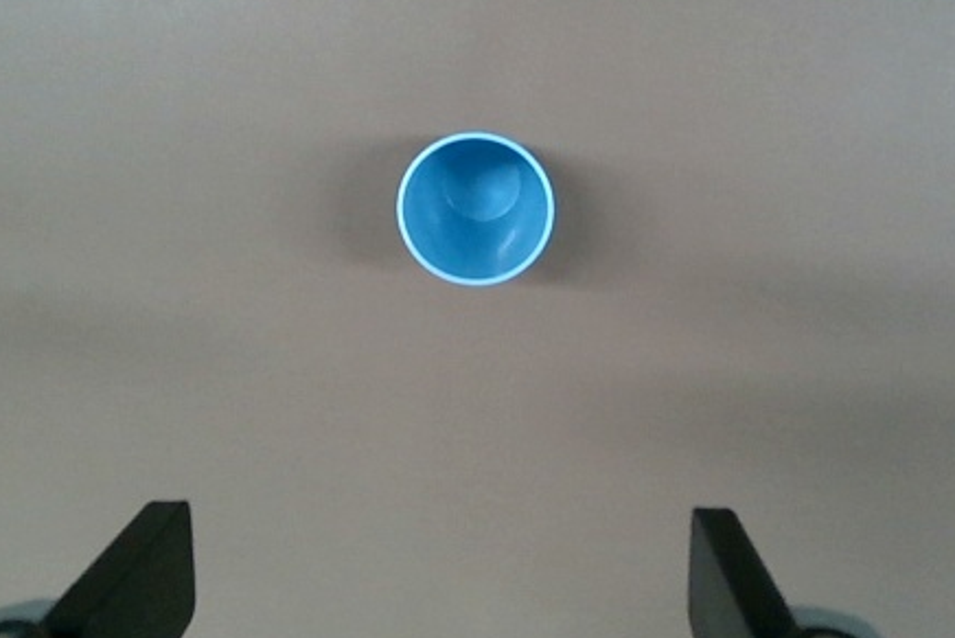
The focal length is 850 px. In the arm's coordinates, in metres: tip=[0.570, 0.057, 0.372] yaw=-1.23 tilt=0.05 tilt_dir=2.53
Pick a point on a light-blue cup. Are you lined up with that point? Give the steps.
Light-blue cup: at (478, 207)
Spot straight below the gripper: (504, 232)
Gap right in the picture ≈ -0.017 m
Gap up in the picture ≈ 0.011 m
Picture right, in the arm's axes = (cos(yaw), sin(yaw)) = (cos(-1.23), sin(-1.23)) = (0.334, -0.942)
Picture up, in the arm's axes = (-sin(yaw), cos(yaw)) = (0.942, 0.334)
Move = gap right × picture right + gap up × picture up = -0.017 × (0.334, -0.942) + 0.011 × (0.942, 0.334) = (0.005, 0.020) m
Goal = tip + move = (0.570, 0.057) + (0.005, 0.020) = (0.575, 0.077) m
Length of the move = √(0.005² + 0.020²) = 0.021 m
Lined up (within 0.02 m)? 0.021 ≥ 0.02, so no
